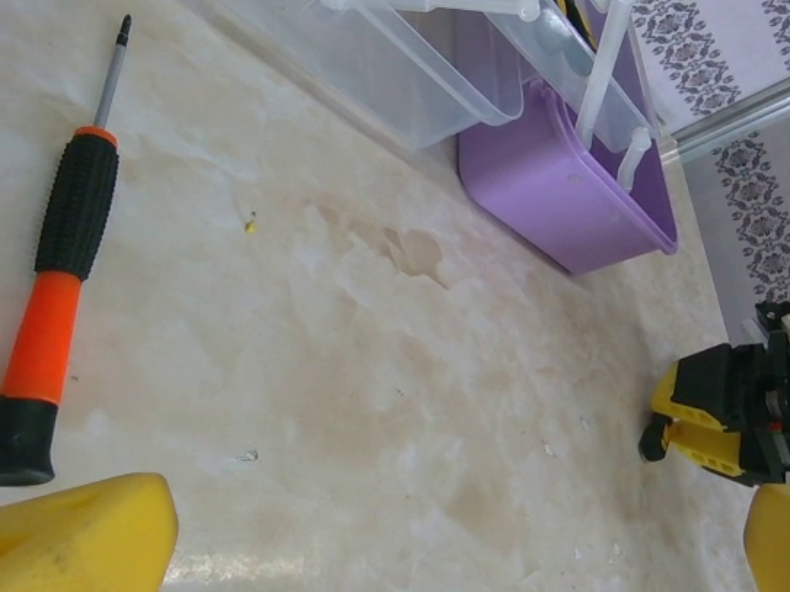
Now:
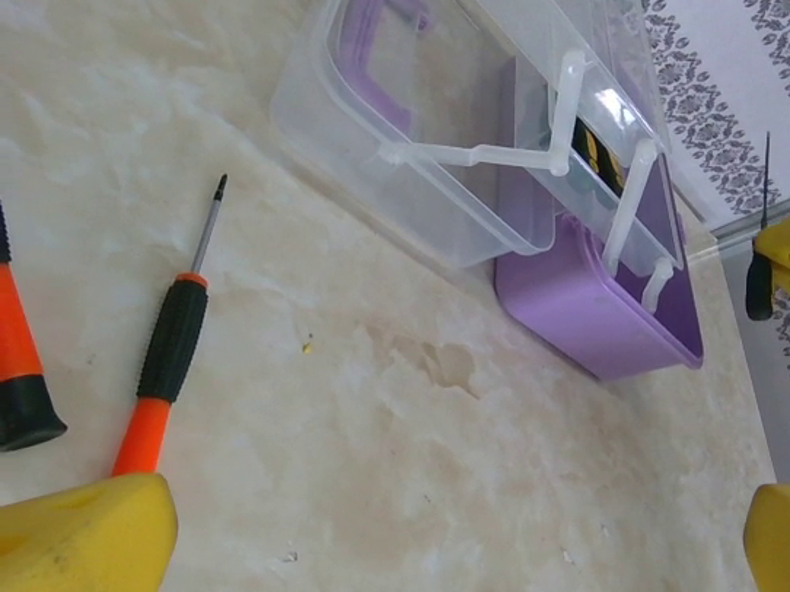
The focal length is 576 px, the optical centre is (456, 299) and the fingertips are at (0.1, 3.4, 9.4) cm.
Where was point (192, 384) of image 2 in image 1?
[110, 261]
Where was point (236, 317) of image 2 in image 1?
[160, 187]
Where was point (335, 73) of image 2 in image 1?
out of view
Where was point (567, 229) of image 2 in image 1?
[536, 99]
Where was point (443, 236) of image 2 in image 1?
[399, 110]
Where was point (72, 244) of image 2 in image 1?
out of view
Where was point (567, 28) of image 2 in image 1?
out of view
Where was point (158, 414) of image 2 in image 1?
[65, 292]
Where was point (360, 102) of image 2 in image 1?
out of view
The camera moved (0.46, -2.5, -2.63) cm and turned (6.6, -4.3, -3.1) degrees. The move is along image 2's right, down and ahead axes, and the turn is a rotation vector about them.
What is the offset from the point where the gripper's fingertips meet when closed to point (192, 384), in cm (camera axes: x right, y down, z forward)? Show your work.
Match in image 1: (110, 261)
Lens distortion: small
Without the rotation = (110, 261) rotated by (-6.6, 4.3, 3.1) degrees = (168, 311)
Disparity in y = 311 − 384 = -73 px
Pixels from centre = 311 − 299 = 12 px
Depth = (focal length × move down − pixels from centre × move ahead) ÷ disparity = (576 × (-2.5) − 12 × (-2.63)) ÷ (-73) = (-1440 − (-31.56)) ÷ (-73) = -1408.44 ÷ (-73) = 19.3 cm
Right of the camera = (x − centre x) × depth ÷ focal length = (192 − 456) × 19.3 ÷ 576 = -8.8 cm
Down from the camera = (y − centre y) × depth ÷ focal length = (384 − 299) × 19.3 ÷ 576 = 2.8 cm
Offset = (right, down, depth) − fingertips = (-8.8, 2.8, 19.3) − (0.1, 3.4, 9.4) = (-8.9, -0.6, 9.9) cm
If I closed now, would that point be between the fingertips? no
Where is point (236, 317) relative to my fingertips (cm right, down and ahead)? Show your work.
Match in image 1: (160, 187)
Lens distortion: small
Without the rotation = (160, 187) rotated by (-6.6, 4.3, 3.1) degrees = (221, 243)
Disparity in y = 243 − 317 = -74 px
Pixels from centre = 243 − 299 = -56 px
Depth = (focal length × move down − pixels from centre × move ahead) ÷ disparity = (576 × (-2.5) − (-56) × (-2.63)) ÷ (-74) = (-1440 − 147.28) ÷ (-74) = -1587.28 ÷ (-74) = 21.4 cm
Right of the camera = (x − centre x) × depth ÷ focal length = (236 − 456) × 21.4 ÷ 576 = -8.2 cm
Down from the camera = (y − centre y) × depth ÷ focal length = (317 − 299) × 21.4 ÷ 576 = 0.7 cm
Offset = (right, down, depth) − fingertips = (-8.2, 0.7, 21.4) − (0.1, 3.4, 9.4) = (-8.3, -2.7, 12.0) cm
If I closed now, would that point be between the fingertips? no
